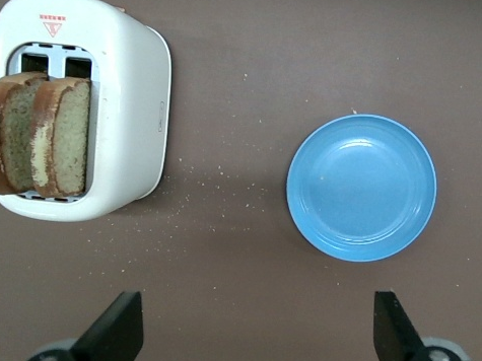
shift to point the jaws at the bread near column 4, row 103: 21.7 centimeters left, 8.7 centimeters up
the blue plate near column 360, row 188 lateral side vs the fingertips: right
forward gripper travel left to the blue plate near column 360, row 188: 37.4 centimeters
forward gripper travel left to the bread near column 4, row 103: 15.9 centimeters
